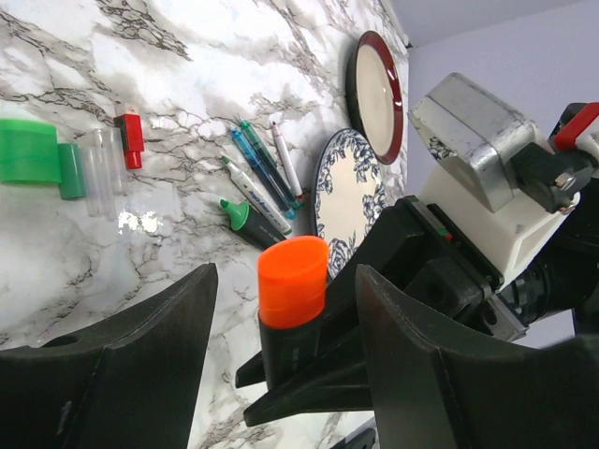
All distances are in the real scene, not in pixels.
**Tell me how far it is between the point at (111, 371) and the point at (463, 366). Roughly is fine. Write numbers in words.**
sixty-three millimetres

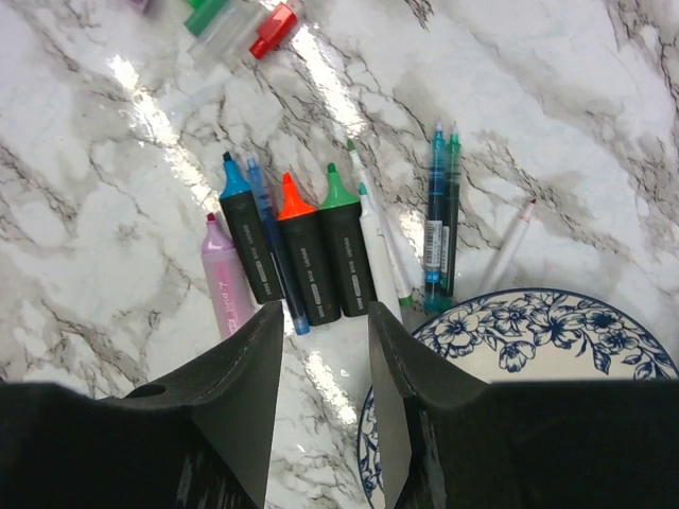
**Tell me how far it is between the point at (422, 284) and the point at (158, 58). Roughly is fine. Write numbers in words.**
two hundred twenty-three millimetres

